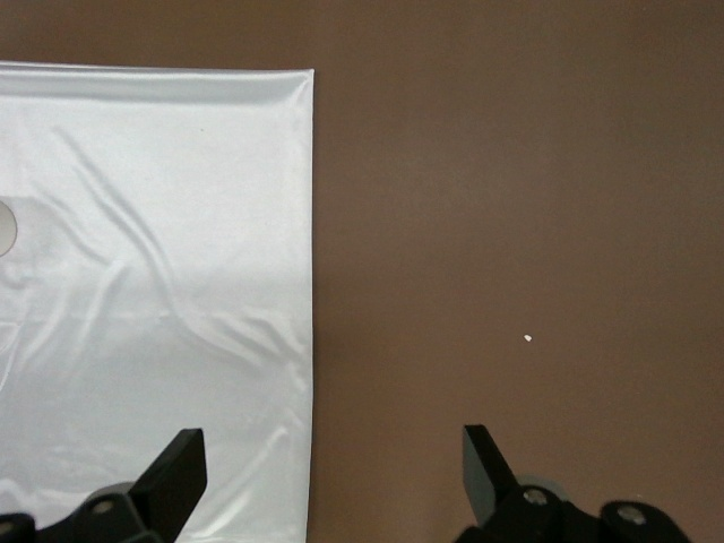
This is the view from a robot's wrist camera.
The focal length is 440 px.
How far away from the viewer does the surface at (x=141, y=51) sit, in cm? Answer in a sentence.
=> Looking through the camera, the surface at (x=141, y=51) is about 56.4 centimetres away.
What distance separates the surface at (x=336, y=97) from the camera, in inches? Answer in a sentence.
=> The camera sees the surface at (x=336, y=97) at a depth of 22.5 inches.
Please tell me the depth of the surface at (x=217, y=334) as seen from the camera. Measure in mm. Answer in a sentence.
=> The surface at (x=217, y=334) sits 606 millimetres from the camera.
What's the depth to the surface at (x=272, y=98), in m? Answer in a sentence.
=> The camera sees the surface at (x=272, y=98) at a depth of 0.569 metres.
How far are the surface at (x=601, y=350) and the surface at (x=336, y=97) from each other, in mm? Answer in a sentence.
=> Taking depth into account, the surface at (x=601, y=350) and the surface at (x=336, y=97) are 501 millimetres apart.
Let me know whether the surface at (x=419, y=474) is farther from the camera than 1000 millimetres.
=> no
